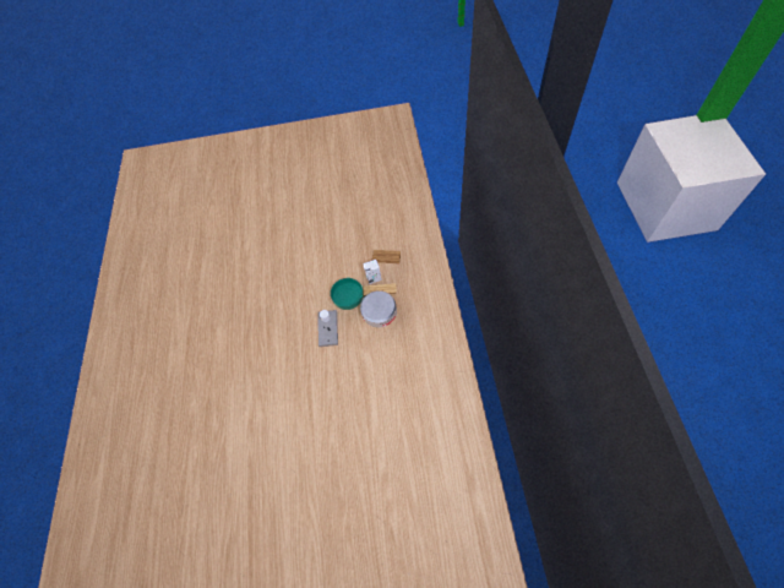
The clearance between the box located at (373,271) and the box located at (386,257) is 2.8 centimeters.
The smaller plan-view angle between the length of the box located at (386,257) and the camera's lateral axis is 7°.
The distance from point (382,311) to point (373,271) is 10.6 centimeters.
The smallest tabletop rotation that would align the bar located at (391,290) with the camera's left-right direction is 3°.
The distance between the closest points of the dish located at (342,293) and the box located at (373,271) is 2.1 centimeters.
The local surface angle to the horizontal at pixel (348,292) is 0°.
